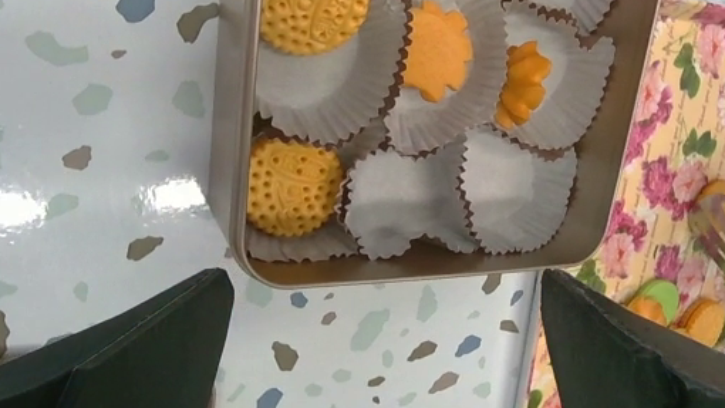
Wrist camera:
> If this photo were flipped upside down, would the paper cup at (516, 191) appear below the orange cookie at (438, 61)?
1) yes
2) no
2
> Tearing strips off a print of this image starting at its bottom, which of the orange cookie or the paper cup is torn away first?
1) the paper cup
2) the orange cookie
1
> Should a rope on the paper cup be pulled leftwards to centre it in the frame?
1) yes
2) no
1
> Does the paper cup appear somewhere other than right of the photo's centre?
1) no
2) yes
1
